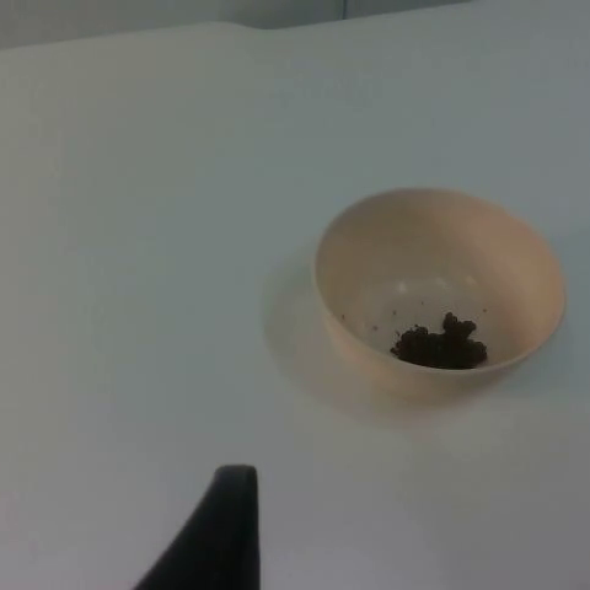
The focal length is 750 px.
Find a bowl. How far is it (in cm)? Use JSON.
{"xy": [409, 257], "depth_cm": 50.8}
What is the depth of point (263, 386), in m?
0.47
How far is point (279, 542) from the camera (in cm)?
40.3
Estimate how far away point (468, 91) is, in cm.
67.6
